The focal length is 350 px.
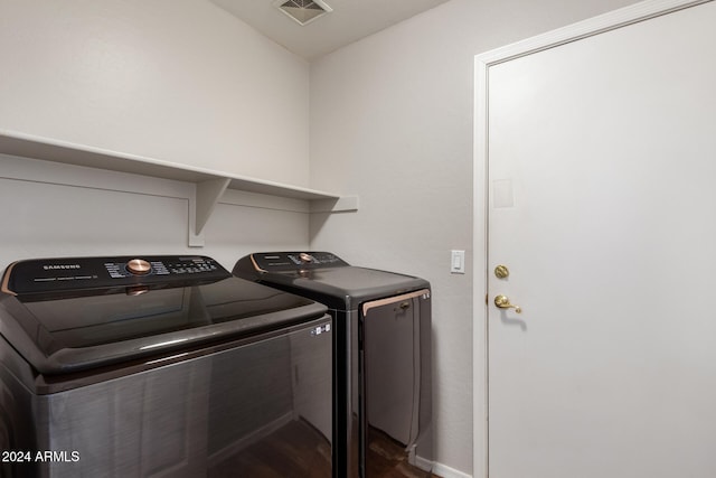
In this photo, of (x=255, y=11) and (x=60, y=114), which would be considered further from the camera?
(x=255, y=11)

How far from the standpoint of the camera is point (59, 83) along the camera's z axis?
1.34 meters

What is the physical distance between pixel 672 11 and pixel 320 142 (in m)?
1.78

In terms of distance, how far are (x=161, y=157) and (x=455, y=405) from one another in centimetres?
187

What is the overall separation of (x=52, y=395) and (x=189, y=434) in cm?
30

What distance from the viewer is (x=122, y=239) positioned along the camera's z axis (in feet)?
4.90

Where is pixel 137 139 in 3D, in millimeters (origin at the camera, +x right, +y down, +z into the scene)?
(-985, -444, 1550)

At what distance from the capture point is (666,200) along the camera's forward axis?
4.21 feet

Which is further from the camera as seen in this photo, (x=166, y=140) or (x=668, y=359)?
(x=166, y=140)

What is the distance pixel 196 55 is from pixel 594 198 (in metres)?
1.98

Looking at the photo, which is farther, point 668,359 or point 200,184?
point 200,184

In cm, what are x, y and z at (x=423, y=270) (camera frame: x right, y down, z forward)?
(35, 17, 187)

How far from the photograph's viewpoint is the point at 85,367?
68cm

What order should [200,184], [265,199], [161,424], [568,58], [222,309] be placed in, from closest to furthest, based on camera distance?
[161,424], [222,309], [568,58], [200,184], [265,199]

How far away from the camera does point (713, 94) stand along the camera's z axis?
1215mm

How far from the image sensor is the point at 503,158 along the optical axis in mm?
1623

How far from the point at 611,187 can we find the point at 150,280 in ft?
5.97

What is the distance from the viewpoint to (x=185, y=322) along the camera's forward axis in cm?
90

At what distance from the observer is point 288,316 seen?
1077 mm

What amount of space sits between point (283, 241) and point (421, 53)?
1.35 m

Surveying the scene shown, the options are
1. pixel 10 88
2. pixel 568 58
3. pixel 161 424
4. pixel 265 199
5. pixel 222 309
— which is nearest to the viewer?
pixel 161 424

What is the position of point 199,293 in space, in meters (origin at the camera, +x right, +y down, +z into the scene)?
(-0.55, 0.19, 1.20)

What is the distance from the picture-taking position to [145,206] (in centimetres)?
157
